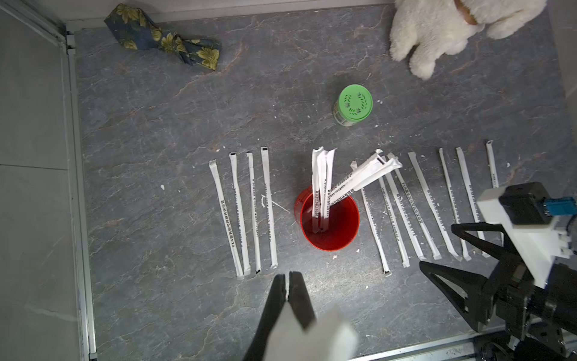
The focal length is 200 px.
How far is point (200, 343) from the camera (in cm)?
39.5
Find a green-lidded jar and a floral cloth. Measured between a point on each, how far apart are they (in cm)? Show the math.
Green-lidded jar: pixel (353, 104), depth ~ 39.6 cm
Floral cloth: pixel (137, 33), depth ~ 38.7 cm
Difference in the image plane ~ 43.6 cm
Depth difference = 39.6 - 38.7 = 0.9 cm
Total distance = sqrt(difference in the image plane**2 + depth difference**2) = sqrt(43.6**2 + 0.9**2) = 43.6 cm
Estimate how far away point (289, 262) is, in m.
0.416
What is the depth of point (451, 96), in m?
0.466
